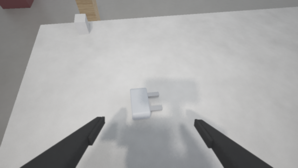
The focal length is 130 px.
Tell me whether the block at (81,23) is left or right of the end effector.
left
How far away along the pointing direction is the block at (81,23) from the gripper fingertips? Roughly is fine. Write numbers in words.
one hundred seventy-four millimetres
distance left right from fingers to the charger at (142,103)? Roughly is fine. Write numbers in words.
left eight millimetres
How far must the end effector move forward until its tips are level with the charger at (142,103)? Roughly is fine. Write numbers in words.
fifty-eight millimetres
